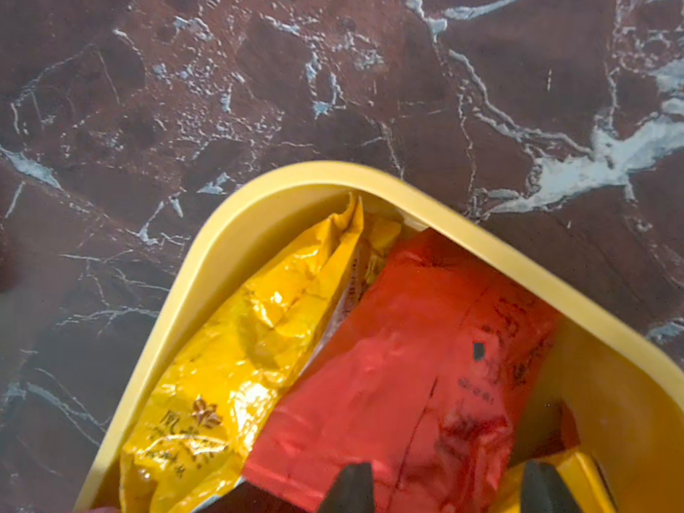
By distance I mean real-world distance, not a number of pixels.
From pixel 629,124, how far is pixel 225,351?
Approximately 14.8 centimeters.
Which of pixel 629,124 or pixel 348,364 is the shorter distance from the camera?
Pixel 348,364, by the look of it.
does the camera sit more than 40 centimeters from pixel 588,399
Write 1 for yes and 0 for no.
0
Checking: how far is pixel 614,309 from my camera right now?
It's about 16.3 centimeters away.
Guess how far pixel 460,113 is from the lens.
Roughly 17.9 centimeters.
